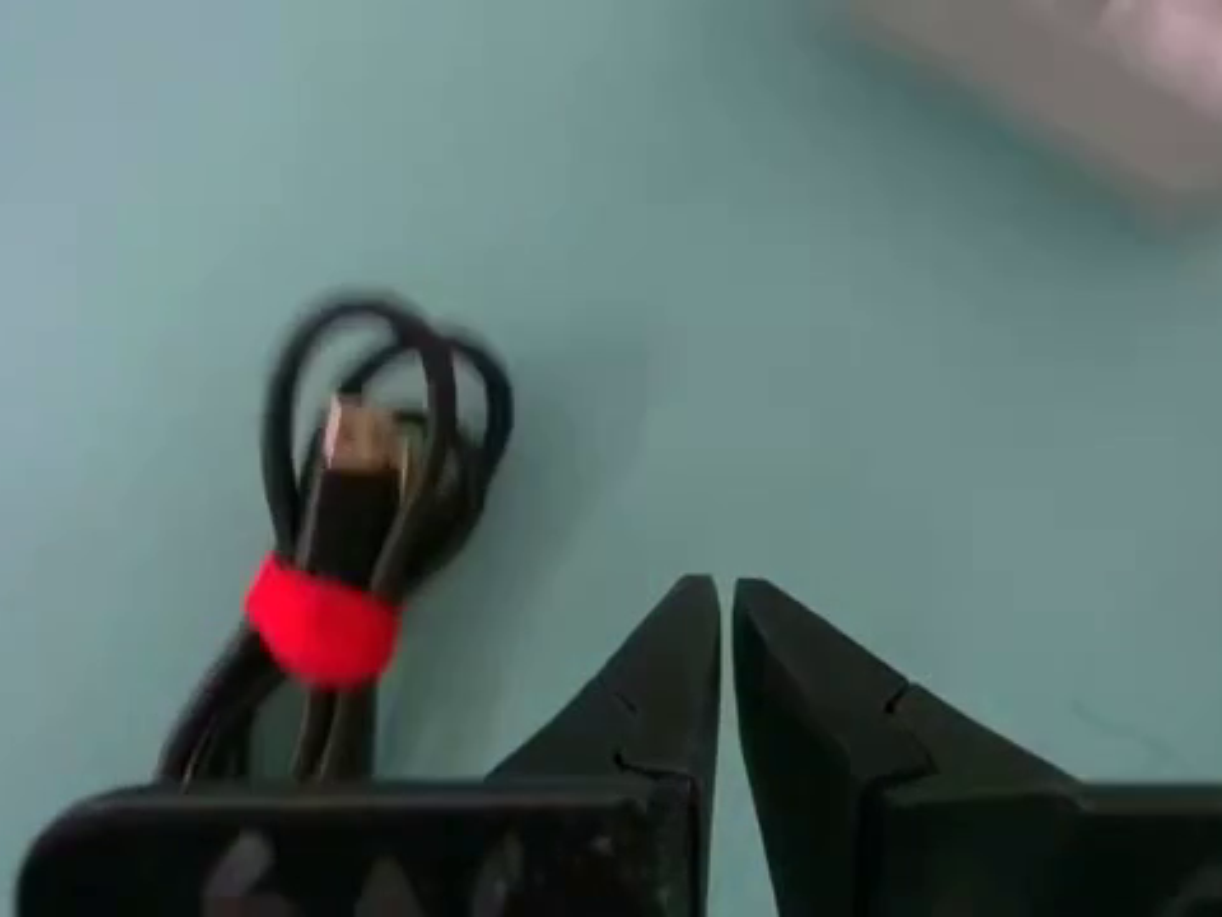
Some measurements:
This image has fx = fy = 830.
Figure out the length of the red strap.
About 30 mm, I think.
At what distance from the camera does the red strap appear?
Maybe 163 mm.
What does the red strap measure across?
About 20 mm.
